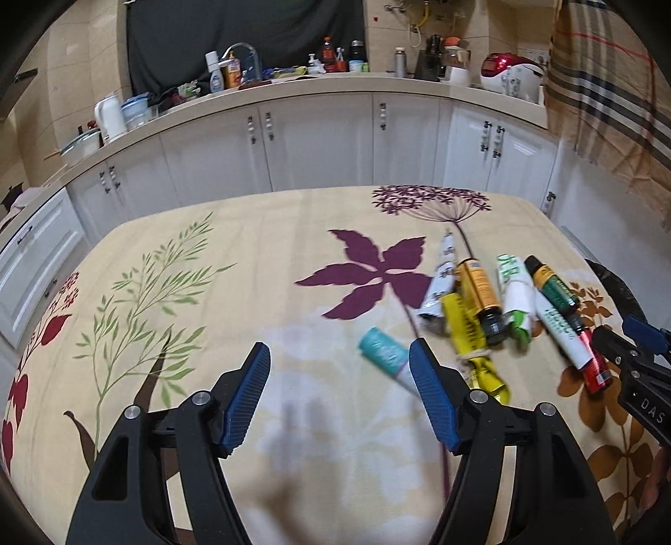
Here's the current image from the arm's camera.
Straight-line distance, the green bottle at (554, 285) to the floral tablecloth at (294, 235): 259 mm.
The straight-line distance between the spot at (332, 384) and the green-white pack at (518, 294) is 148 mm.
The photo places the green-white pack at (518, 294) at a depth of 158 mm.
